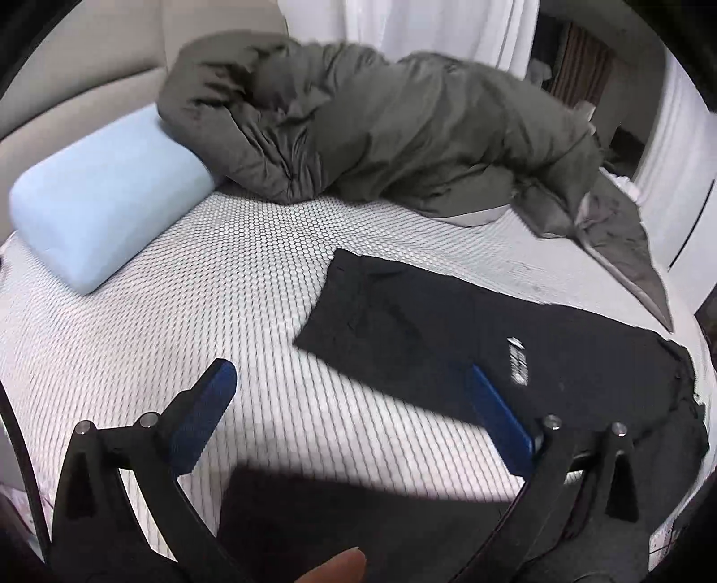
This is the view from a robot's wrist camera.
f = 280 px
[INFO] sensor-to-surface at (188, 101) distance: 36.0 cm
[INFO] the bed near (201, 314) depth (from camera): 26.9 cm
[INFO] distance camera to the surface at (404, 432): 20.5 cm
